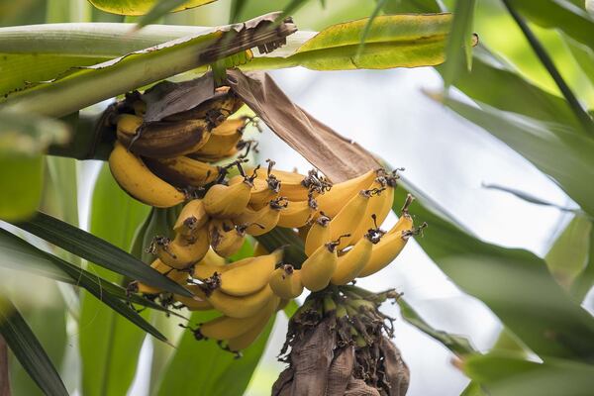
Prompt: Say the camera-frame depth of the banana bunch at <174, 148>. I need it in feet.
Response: About 5.3 feet.

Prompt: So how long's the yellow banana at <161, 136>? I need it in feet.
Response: I'd say 0.4 feet.

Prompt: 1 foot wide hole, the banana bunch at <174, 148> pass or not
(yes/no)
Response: Yes

